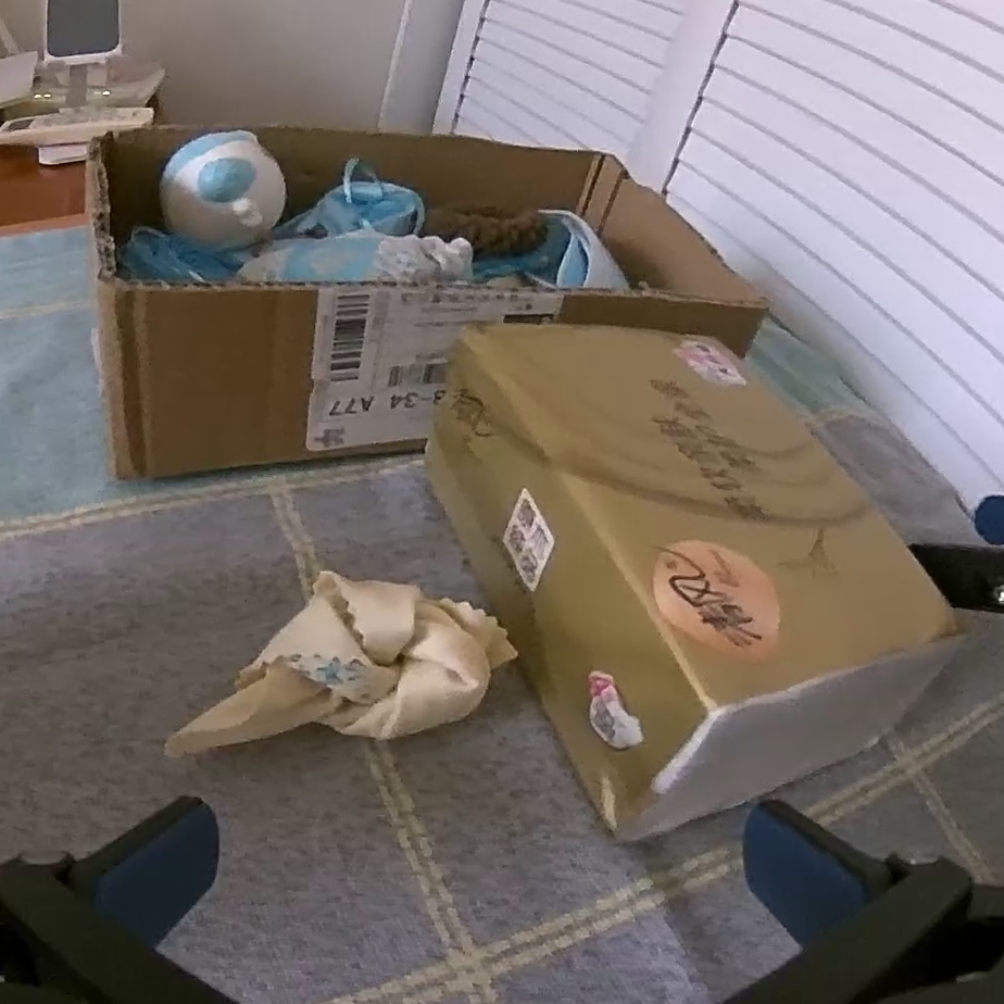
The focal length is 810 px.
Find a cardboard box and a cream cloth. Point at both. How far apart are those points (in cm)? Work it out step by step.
Cardboard box: pixel (717, 617), depth ≈ 15.9 cm
Cream cloth: pixel (373, 662), depth ≈ 17.6 cm
Offset in the image plane ≈ 7.2 cm
Depth offset = 17.6 − 15.9 = 1.7 cm
Straight-line distance = √(offset in the image plane² + depth offset²) = √(7.2² + 1.7²) = 7.4 cm
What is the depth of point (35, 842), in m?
0.156
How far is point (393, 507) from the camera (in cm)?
24.7
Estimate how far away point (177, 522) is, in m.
0.224
